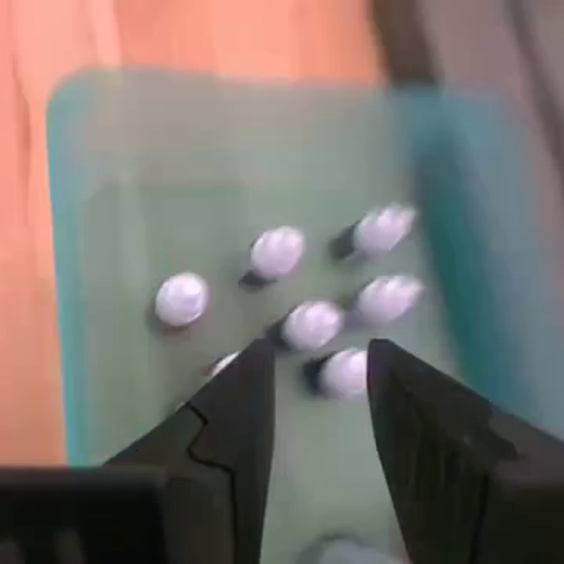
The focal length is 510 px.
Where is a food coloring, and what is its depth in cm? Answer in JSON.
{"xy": [309, 325], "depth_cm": 19.4}
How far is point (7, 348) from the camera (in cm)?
19.1
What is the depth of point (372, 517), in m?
0.22
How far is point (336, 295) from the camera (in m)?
0.24
